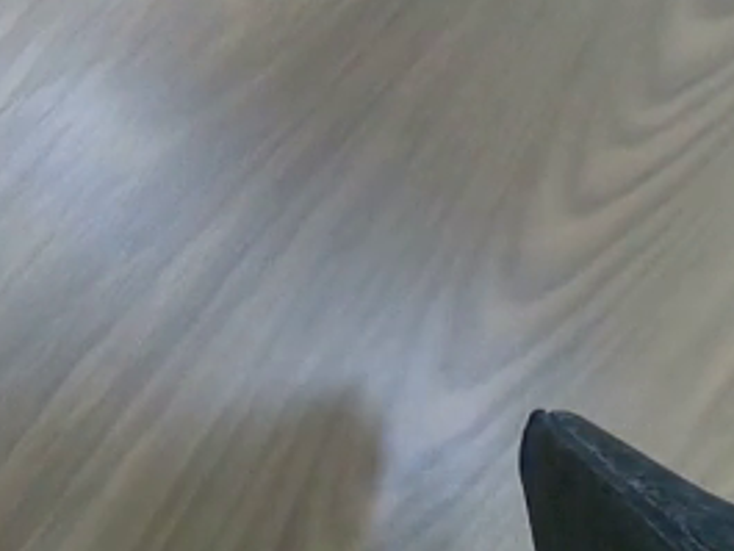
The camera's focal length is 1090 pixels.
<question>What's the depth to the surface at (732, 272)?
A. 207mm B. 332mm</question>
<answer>A</answer>
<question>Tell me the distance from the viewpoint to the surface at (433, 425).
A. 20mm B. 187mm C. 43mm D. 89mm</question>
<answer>B</answer>
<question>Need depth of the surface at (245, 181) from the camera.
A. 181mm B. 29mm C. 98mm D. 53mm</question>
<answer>A</answer>
